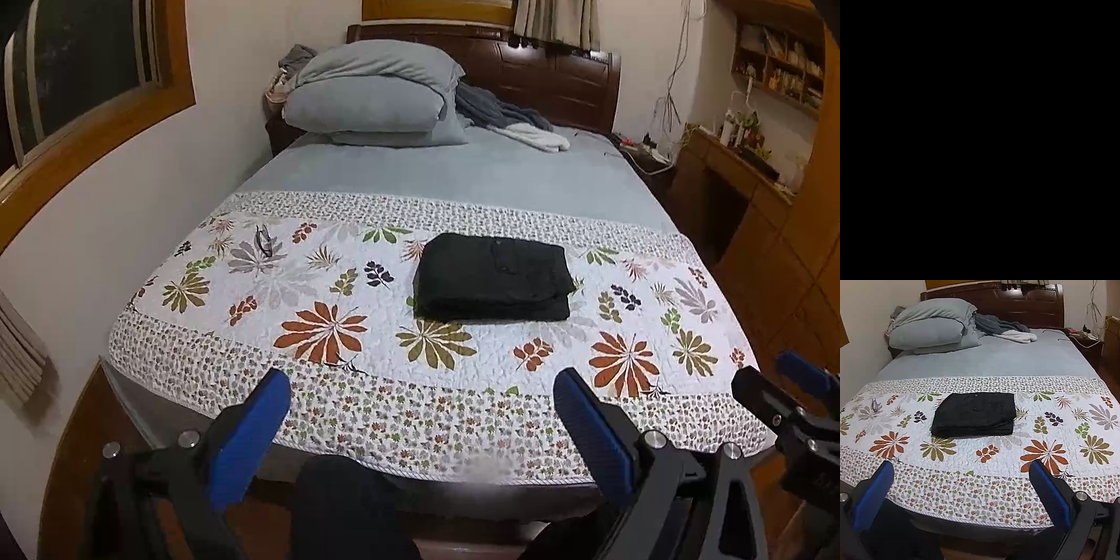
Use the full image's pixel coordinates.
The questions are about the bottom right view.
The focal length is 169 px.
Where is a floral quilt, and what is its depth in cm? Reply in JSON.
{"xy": [1057, 423], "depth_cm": 60.4}
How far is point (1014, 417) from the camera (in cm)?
62.2
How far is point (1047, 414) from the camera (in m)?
0.655
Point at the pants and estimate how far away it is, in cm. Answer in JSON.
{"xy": [974, 414], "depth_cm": 64.7}
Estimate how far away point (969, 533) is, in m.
0.456
